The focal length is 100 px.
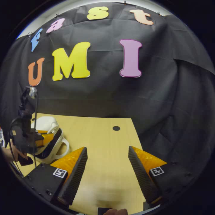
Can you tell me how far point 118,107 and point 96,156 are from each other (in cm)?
46.1

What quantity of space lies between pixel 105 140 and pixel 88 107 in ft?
1.12

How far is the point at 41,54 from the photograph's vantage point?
58.0 centimetres

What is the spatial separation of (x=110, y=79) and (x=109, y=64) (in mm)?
125

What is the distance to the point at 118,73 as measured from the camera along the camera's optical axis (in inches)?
26.05

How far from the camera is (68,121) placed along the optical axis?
0.75 metres

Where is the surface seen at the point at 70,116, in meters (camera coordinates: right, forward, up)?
(-0.329, 0.824, -0.089)

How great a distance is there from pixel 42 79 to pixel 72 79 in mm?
295

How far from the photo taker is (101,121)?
0.78 meters

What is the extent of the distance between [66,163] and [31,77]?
0.94 metres

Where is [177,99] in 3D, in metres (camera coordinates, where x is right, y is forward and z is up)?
(0.623, 0.709, 0.101)

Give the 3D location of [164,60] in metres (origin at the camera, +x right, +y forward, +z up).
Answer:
(0.457, 0.610, 0.445)

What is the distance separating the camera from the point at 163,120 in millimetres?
833

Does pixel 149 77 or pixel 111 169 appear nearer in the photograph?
pixel 111 169

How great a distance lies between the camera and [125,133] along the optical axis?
2.113ft

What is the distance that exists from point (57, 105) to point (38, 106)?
235 mm

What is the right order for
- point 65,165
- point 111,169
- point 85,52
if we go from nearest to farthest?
point 65,165
point 111,169
point 85,52

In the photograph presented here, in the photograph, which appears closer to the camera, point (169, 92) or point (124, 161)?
point (124, 161)

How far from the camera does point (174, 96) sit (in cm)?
74.0

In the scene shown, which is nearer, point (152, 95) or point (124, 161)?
point (124, 161)

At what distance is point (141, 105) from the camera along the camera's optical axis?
0.77 meters

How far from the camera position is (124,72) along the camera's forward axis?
2.146ft

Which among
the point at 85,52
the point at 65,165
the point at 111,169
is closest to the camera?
the point at 65,165
